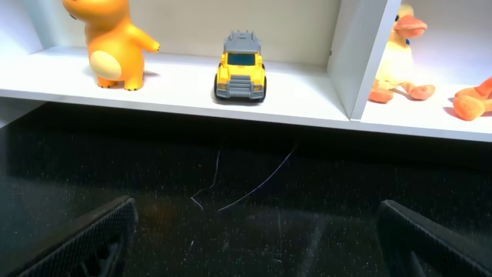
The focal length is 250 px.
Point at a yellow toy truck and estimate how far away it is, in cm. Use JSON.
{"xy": [240, 83], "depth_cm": 28.7}
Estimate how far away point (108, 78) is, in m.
0.318
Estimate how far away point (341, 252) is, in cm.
25.2
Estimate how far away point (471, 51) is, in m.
0.381
